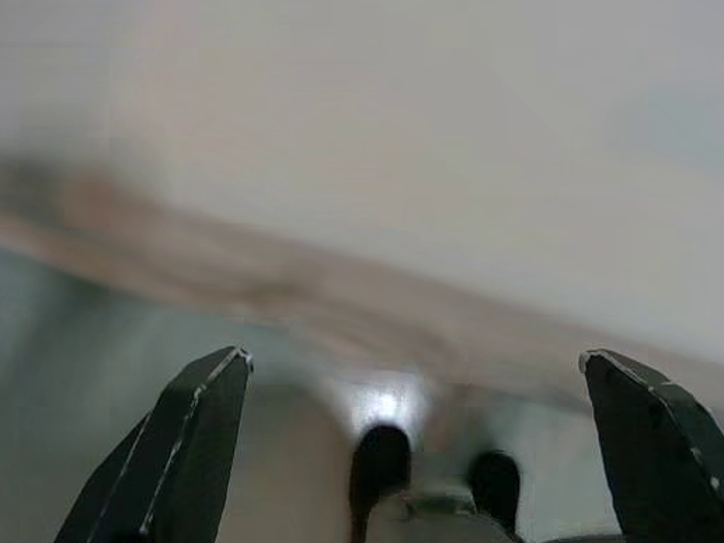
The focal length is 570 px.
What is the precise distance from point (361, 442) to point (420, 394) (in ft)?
0.318

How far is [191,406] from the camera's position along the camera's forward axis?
3.22 inches

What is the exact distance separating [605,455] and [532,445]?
2.274 feet

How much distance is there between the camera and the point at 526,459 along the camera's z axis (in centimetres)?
73.1

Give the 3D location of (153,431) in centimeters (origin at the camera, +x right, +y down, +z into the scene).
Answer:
(-2.8, 2.1, 7.6)

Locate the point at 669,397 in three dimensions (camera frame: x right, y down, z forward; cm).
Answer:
(4.5, 1.9, 8.2)

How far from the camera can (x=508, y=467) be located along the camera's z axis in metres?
0.730

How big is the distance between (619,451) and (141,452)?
74mm

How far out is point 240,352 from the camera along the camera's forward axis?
0.109 meters

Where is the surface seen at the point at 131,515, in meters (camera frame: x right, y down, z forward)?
(-0.027, 0.029, 0.067)

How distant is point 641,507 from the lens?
0.083 meters

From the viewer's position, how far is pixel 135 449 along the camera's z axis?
0.074 metres

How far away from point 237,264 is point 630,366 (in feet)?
0.604

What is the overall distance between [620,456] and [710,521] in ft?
0.083

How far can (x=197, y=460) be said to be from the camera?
79mm

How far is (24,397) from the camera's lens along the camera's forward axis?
3.074 feet

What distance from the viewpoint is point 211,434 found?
0.286 feet
